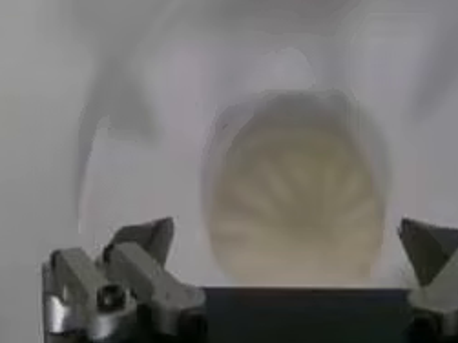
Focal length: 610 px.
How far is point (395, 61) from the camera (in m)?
0.285
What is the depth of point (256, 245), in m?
0.278
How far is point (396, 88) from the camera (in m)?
0.286
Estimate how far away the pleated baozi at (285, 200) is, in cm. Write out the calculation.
Actual size ~ 8.2 cm
Endpoints: (207, 200), (382, 200)
Size in the image = 382 - 207 = 175 px
Distance = focal length * actual size / size in the image = 610 * 8.2 / 175 = 28.6 cm
